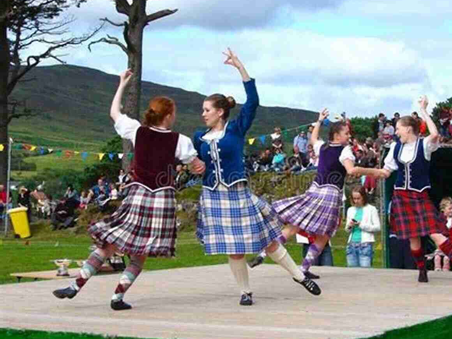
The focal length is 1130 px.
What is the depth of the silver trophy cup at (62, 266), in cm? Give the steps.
Edges: (53, 262), (71, 262)
Actual size ≈ 16.2 cm
Apparent size = 71 - 53 = 18 px
Depth = focal length · actual size / apparent size = 1130 · 16.2 / 18 = 1017.0 cm
